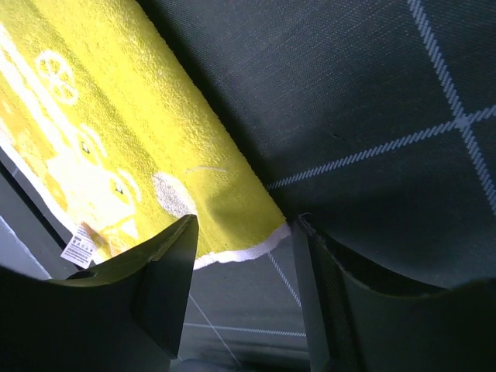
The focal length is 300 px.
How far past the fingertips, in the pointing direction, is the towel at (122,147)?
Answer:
5.1 centimeters
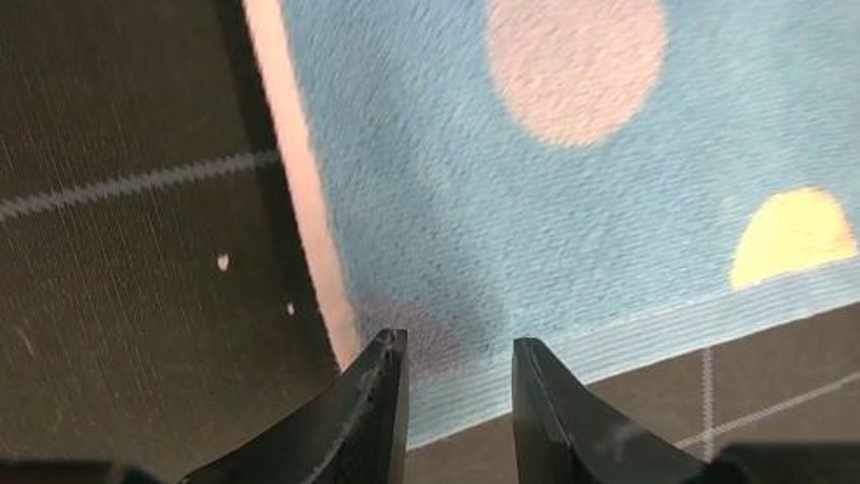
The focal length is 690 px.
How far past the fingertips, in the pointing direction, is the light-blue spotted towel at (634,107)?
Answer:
5.1 centimeters
